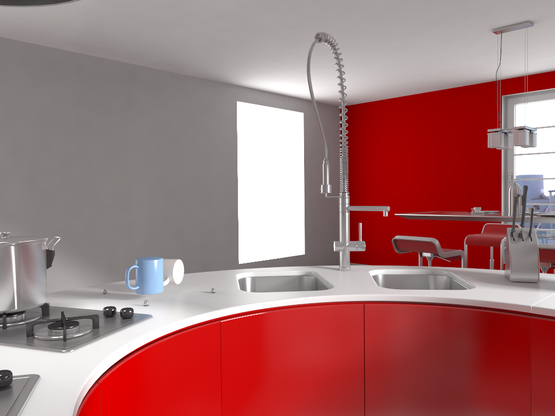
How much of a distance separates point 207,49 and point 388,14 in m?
1.77

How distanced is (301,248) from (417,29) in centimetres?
385

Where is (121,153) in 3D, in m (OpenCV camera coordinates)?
(-1.64, -0.57, 5.04)

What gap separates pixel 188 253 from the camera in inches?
223

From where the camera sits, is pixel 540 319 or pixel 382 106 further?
pixel 382 106

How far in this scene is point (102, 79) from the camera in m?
4.89

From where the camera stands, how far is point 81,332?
1.04m

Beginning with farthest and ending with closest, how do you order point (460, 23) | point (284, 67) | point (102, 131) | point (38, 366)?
1. point (284, 67)
2. point (102, 131)
3. point (460, 23)
4. point (38, 366)

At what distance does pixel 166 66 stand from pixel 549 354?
481cm

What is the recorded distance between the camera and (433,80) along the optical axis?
19.8 feet

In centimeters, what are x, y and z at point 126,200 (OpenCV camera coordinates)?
(-160, -8, 509)

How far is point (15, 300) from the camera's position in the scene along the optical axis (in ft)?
3.66

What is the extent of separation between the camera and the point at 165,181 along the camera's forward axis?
5.43 metres

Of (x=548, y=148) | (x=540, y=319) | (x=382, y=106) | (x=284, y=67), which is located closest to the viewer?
(x=540, y=319)

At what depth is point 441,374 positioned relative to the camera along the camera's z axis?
1.42 meters

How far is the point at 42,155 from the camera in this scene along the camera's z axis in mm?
4478

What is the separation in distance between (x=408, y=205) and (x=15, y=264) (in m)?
6.34

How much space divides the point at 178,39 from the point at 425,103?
380 centimetres

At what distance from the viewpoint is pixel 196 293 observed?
150cm

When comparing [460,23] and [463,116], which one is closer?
[460,23]

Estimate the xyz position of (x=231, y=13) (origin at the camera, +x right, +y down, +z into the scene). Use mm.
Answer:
(-355, -1512, 3729)

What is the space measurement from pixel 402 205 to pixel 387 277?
5.27 meters

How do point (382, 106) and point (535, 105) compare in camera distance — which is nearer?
point (535, 105)
